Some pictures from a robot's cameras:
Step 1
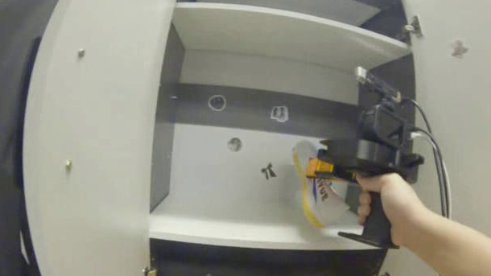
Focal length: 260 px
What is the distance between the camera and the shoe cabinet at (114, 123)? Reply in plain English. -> Somewhere near 276 millimetres.
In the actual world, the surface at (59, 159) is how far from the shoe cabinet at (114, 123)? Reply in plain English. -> Straight line: 114 millimetres.
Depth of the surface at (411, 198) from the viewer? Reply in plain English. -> Close to 249 millimetres.
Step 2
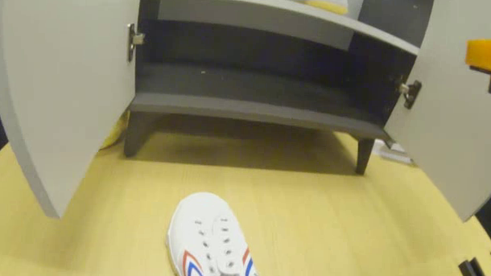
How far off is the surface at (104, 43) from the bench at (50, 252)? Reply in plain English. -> I get 306 millimetres.
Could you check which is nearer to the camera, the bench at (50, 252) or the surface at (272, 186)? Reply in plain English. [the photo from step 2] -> The closer one is the bench at (50, 252).
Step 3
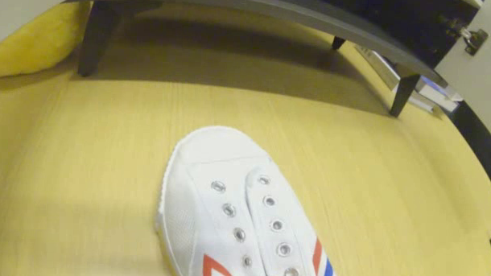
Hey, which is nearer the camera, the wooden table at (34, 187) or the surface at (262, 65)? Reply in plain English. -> That would be the wooden table at (34, 187).
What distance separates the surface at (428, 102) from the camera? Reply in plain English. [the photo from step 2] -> I'd say 367 millimetres.
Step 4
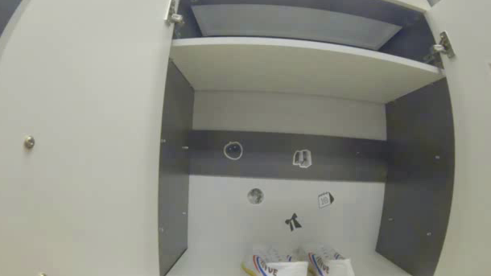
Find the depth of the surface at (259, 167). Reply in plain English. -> About 663 millimetres from the camera.
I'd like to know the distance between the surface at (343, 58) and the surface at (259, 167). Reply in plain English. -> roughly 372 millimetres
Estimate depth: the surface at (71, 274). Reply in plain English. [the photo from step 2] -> I'd estimate 219 millimetres.
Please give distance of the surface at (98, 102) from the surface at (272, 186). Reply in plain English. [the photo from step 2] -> Approximately 316 millimetres.
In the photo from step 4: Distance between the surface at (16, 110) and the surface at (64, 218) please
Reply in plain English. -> Approximately 102 millimetres.
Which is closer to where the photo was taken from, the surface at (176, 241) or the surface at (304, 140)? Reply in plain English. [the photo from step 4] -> The surface at (176, 241) is nearer.
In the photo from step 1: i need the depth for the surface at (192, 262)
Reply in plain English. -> 626 millimetres from the camera.
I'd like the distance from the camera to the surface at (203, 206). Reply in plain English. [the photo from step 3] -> Roughly 154 millimetres.
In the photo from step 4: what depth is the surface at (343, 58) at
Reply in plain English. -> Roughly 447 millimetres from the viewpoint.
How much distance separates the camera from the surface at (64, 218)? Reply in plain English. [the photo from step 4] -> About 153 millimetres.
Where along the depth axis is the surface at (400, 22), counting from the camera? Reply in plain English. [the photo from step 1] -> Roughly 499 millimetres from the viewpoint.
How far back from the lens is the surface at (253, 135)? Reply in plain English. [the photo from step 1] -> The depth is 718 millimetres.
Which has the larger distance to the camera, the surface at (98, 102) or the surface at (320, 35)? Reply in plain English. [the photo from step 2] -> It's the surface at (320, 35).
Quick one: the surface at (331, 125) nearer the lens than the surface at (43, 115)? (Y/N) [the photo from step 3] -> N
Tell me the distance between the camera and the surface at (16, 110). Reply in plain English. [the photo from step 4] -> 110 millimetres.
